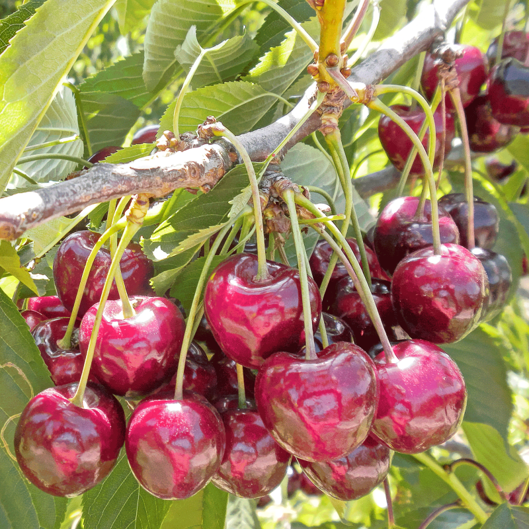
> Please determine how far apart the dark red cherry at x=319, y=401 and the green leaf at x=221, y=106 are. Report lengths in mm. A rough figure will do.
105
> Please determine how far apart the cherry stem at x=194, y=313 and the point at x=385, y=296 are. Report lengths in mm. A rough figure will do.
59
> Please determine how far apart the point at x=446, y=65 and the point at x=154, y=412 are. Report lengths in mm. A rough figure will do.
150
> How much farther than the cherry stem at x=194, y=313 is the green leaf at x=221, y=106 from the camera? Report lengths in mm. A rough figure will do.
48
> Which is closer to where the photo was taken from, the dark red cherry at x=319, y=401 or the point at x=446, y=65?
dark red cherry at x=319, y=401
